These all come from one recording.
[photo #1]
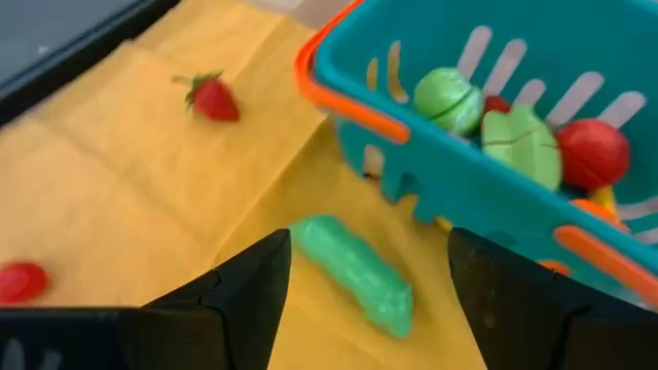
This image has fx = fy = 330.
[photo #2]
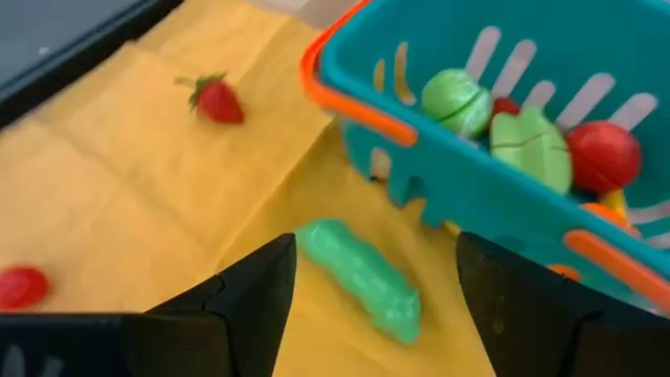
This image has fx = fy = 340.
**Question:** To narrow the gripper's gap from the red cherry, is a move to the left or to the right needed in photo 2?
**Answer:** left

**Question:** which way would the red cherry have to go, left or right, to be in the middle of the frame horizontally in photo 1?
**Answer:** right

